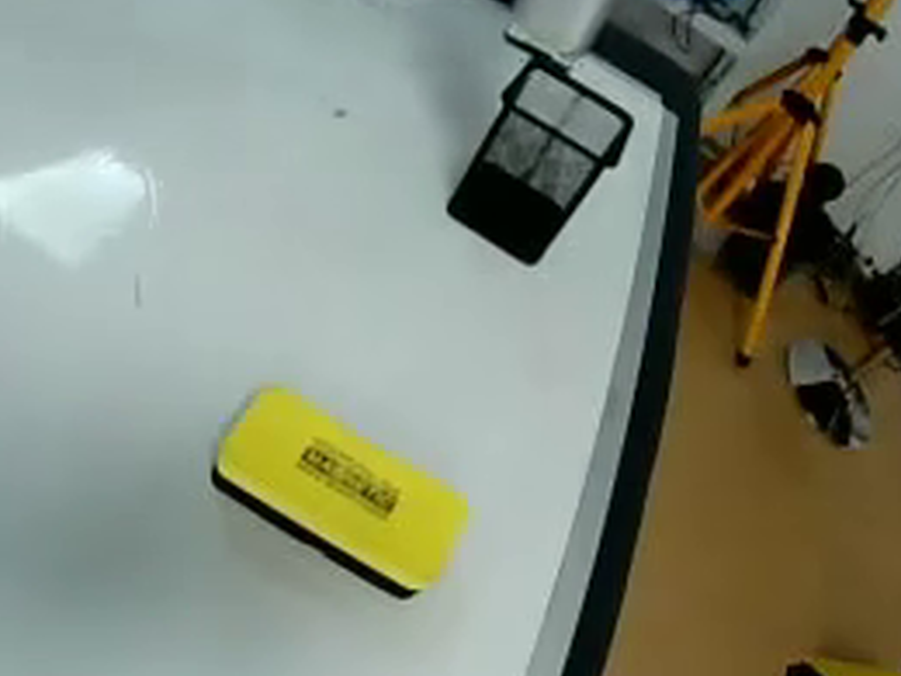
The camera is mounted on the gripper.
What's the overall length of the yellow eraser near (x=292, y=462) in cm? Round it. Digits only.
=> 11
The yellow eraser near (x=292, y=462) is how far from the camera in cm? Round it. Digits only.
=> 31
